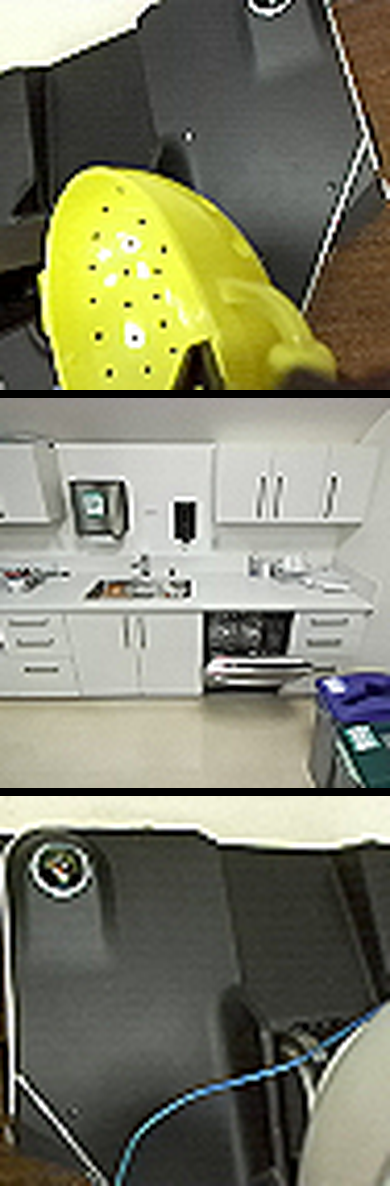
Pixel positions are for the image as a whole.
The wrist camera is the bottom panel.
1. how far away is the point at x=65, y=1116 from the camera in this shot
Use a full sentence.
The depth of the point at x=65, y=1116 is 38.9 cm.
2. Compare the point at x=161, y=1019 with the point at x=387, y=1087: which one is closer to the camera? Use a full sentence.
Comparing the point at x=161, y=1019 and the point at x=387, y=1087, the smaller distance from the camera belongs to the point at x=387, y=1087.
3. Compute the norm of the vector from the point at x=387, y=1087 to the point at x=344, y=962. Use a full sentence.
The segment joining the point at x=387, y=1087 and the point at x=344, y=962 has a length of 42.0 cm.
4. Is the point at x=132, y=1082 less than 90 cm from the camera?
Yes
